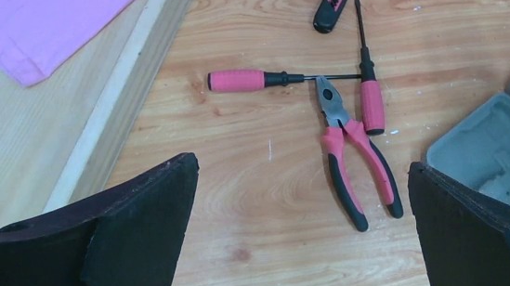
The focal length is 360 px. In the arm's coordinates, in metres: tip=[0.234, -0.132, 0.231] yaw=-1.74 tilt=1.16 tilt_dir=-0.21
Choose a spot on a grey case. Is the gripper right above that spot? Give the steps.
Grey case: at (498, 151)
Going straight down, the gripper lands at: (280, 201)
Offset right in the image: about 0.226 m
Offset up in the image: about 0.058 m
Image right, in the arm's axes = (cos(yaw), sin(yaw)) = (cos(-1.74), sin(-1.74)) = (-0.168, -0.986)
Image up, in the arm's axes = (-sin(yaw), cos(yaw)) = (0.986, -0.168)
Move = offset right * image right + offset up * image up = 0.226 * (-0.168, -0.986) + 0.058 * (0.986, -0.168) = (0.019, -0.233) m
New position = tip + move = (0.234, -0.132) + (0.019, -0.233) = (0.253, -0.365) m
Distance to move = sqrt(0.019^2 + (-0.233)^2) = 0.234 m
Lined up (within 0.02 m)? 0.234 >= 0.02, so no
